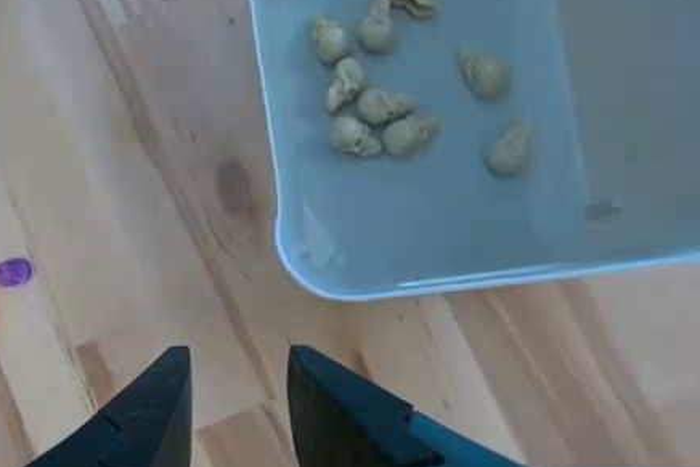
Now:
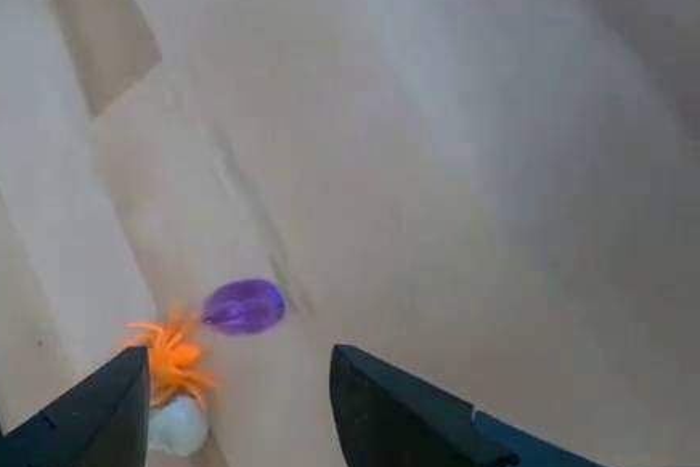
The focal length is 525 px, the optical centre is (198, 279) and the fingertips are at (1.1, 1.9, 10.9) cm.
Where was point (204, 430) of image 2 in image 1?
out of view
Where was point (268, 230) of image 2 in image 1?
[27, 233]
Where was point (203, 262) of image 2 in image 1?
out of view
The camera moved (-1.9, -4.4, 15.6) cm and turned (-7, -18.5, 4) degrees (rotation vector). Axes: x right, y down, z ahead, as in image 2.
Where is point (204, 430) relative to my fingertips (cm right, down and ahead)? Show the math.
In image 1: out of view, so can't triangulate
Depth by eye ~ 15.0 cm
Right of the camera = (x - centre x) * depth / focal length = (204 - 198) * 15.0 / 525 = 0.2 cm
Down from the camera = (y - centre y) * depth / focal length = (430 - 279) * 15.0 / 525 = 4.3 cm
From the fingertips = (right, down, depth) - fingertips = (0.2, 4.3, 15.0) - (1.1, 1.9, 10.9) = (-0.9, 2.4, 4.1) cm
Is that point where the fingertips would close? no
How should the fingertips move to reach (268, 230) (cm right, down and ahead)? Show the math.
In image 1: (27, 233)
Lens distortion: small
With the camera's turn undone = (27, 233) rotated by (7, 18.5, -4) degrees = (196, 177)
Parallax in x = 196 - 268 = -72 px
Pixels from centre = 196 - 198 = -2 px
Depth = (focal length * move right - pixels from centre * move ahead) / parallax = (525 * (-1.9) - (-2) * 15.6) / (-72) = (-997.5 - (-31.2)) / (-72) = -966.3 / (-72) = 13.4 cm
Right of the camera = (x - centre x) * depth / focal length = (268 - 198) * 13.4 / 525 = 1.8 cm
Down from the camera = (y - centre y) * depth / focal length = (230 - 279) * 13.4 / 525 = -1.3 cm
From the fingertips = (right, down, depth) - fingertips = (1.8, -1.3, 13.4) - (1.1, 1.9, 10.9) = (0.7, -3.2, 2.5) cm
Is that point where the fingertips would close? no
